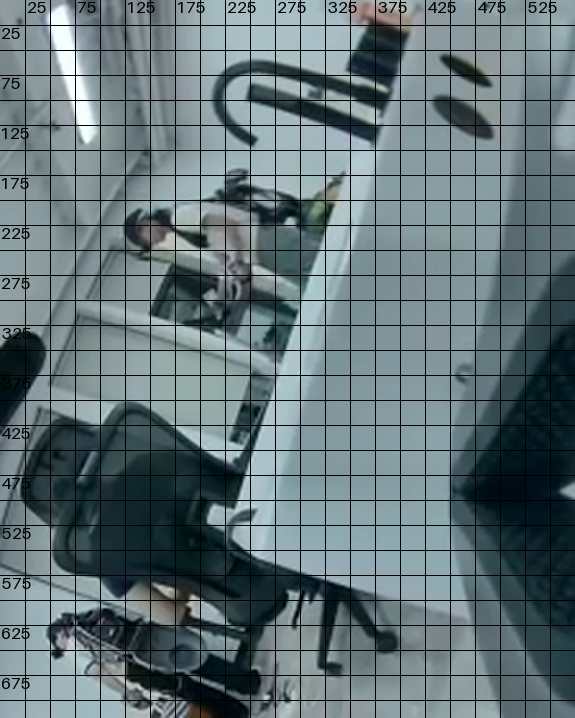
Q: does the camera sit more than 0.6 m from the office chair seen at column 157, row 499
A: yes
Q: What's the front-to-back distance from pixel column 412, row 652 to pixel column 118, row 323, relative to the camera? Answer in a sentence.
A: Along the optical axis, pixel column 118, row 323 is offset behind pixel column 412, row 652 by 2.9 m.
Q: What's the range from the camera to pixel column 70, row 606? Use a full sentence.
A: The camera's distance to pixel column 70, row 606 comes out to 2.5 m.
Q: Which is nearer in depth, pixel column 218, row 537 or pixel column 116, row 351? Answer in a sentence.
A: Comparing pixel column 218, row 537 with pixel column 116, row 351, the nearer to the camera is pixel column 218, row 537.
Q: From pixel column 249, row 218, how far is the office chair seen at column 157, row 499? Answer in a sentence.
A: Between pixel column 249, row 218 and the office chair seen at column 157, row 499, the distance is 1.4 m.
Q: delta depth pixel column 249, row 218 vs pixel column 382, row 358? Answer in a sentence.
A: Depth-wise, pixel column 249, row 218 exceeds pixel column 382, row 358 by 1.6 m.
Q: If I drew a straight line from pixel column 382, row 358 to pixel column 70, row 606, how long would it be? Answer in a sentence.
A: Measured point to point, pixel column 382, row 358 and pixel column 70, row 606 are 3.6 m apart.
